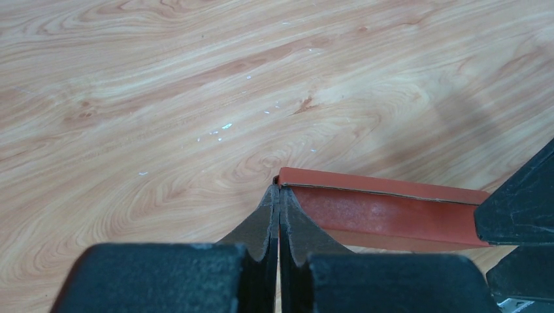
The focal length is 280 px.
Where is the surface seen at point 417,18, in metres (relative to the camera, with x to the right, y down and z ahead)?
(0.147, -0.153, 0.304)

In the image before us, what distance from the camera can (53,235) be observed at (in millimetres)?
211

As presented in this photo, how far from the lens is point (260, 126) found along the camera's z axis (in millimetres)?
251

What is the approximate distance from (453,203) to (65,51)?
336mm

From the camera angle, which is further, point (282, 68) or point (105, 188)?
point (282, 68)

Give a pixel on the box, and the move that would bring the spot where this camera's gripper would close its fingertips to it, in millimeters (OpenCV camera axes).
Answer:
(385, 212), offset (55, 10, -2)

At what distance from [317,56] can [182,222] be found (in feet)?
0.650

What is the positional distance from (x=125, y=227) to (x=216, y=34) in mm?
196

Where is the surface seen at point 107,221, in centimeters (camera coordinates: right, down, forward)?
(-13.5, 4.8, 21.7)

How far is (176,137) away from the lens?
242 millimetres

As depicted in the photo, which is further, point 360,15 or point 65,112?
point 360,15

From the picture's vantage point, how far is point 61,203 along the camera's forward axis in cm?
21.8

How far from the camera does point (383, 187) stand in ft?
0.484

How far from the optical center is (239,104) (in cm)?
25.7

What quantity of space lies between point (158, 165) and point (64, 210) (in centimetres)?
7.7

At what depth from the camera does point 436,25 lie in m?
0.304

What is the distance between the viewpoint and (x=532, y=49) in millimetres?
304

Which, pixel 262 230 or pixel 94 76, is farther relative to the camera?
pixel 94 76
